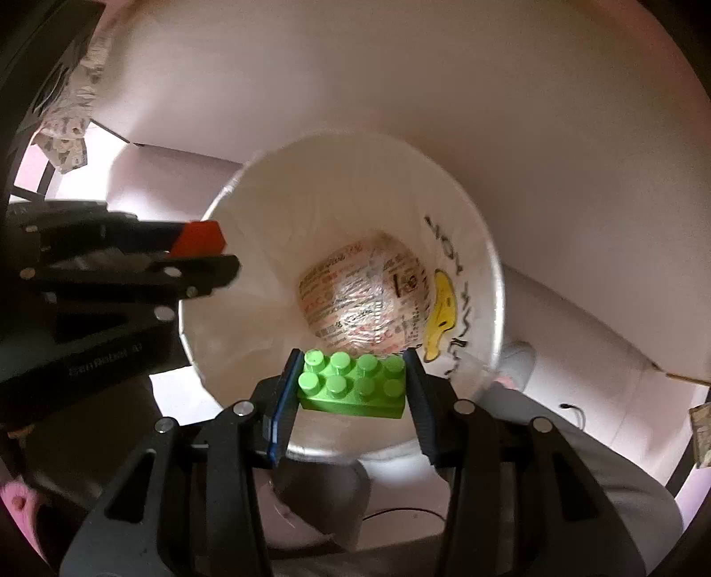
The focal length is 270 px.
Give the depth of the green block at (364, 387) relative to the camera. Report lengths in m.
around 0.096m
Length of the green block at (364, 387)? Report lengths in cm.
around 4.0cm
